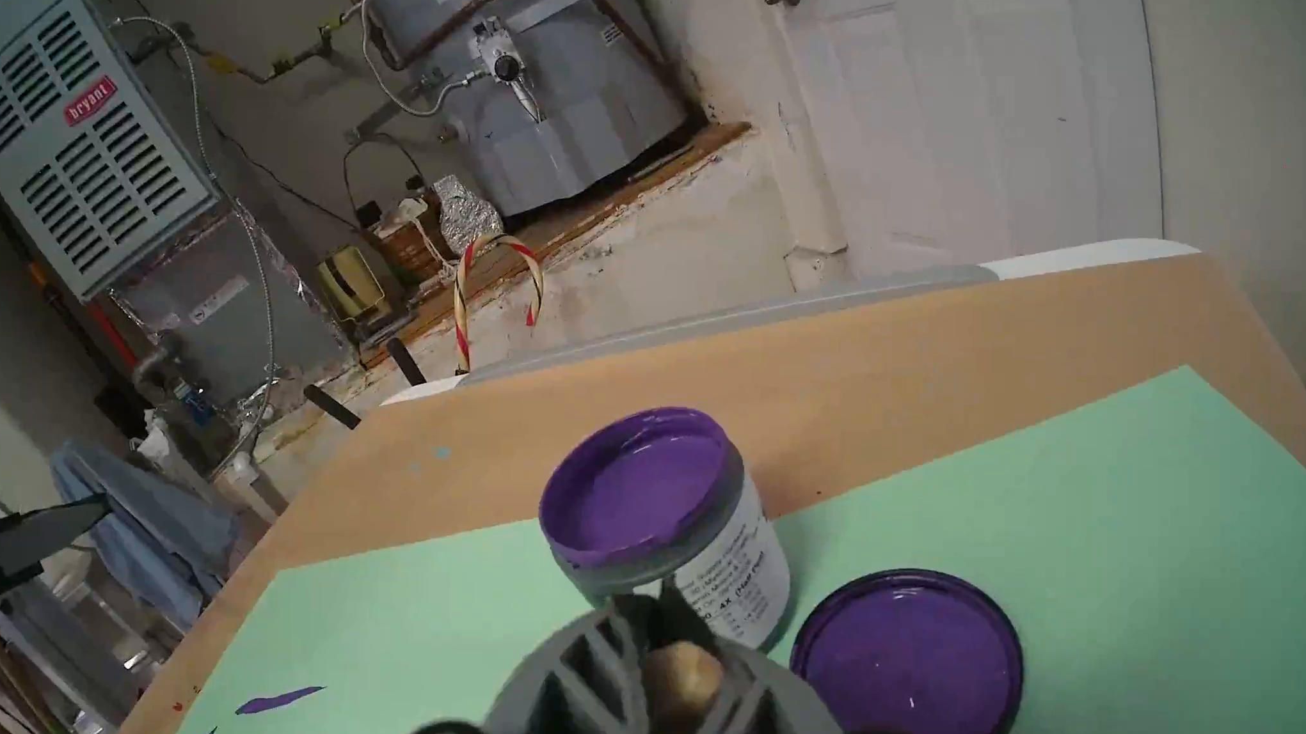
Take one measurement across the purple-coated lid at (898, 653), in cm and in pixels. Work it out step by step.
Real span ~ 7.2 cm
Edge pixels: (808, 615), (1019, 704)
Apparent span = sqrt((1019 - 808)**2 + (704 - 615)**2) = 229 px
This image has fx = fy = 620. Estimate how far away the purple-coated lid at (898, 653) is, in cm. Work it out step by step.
Depth = focal length * real span / apparent span = 620 * 7.2 / 229 = 19.5 cm
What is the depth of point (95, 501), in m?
0.347
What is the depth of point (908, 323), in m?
0.336
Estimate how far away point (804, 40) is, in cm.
127.6
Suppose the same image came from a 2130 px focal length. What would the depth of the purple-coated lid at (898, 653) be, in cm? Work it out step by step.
Depth = focal length * real span / apparent span = 2130 * 7.2 / 229 = 67.0 cm
